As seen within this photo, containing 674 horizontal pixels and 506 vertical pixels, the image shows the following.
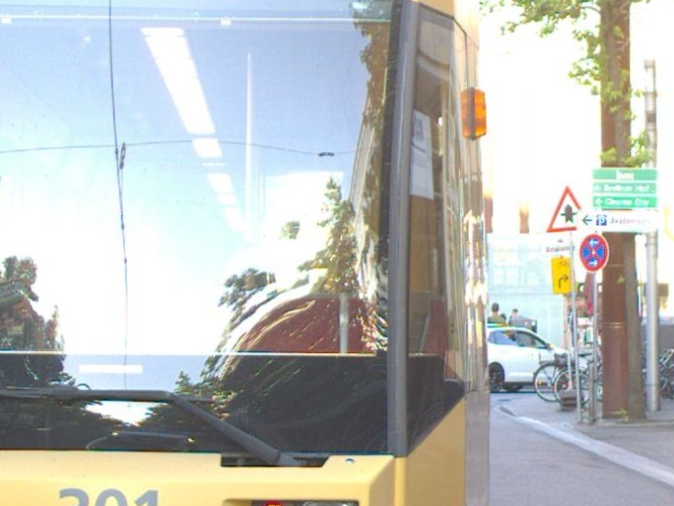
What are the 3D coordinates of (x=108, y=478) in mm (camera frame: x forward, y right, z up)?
(10017, -687, -674)

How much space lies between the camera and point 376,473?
10.2 meters

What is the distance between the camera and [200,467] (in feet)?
33.3

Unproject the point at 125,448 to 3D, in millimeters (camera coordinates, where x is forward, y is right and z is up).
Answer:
(10114, -642, -589)

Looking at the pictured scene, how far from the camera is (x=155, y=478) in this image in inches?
395

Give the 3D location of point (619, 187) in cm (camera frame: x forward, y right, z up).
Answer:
(4967, 420, 97)

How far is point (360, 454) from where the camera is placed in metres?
10.2

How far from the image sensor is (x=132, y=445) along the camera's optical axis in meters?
10.1

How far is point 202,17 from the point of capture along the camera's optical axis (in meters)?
10.7

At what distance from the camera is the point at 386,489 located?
397 inches

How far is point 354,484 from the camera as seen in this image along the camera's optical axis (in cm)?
1013

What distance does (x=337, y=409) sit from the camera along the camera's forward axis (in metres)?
10.2
